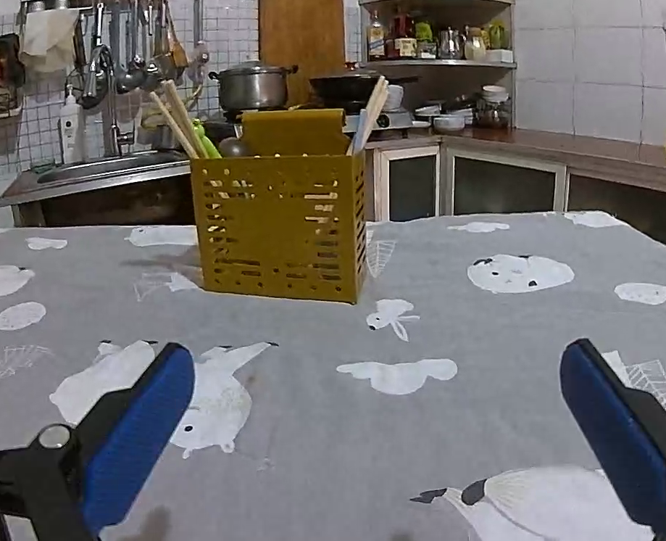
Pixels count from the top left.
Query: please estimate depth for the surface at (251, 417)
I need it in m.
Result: 0.258
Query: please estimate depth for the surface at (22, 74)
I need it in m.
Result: 1.174
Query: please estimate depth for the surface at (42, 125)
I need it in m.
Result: 1.352
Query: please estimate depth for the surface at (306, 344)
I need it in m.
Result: 0.333
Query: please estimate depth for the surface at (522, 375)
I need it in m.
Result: 0.276
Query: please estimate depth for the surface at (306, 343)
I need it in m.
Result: 0.335
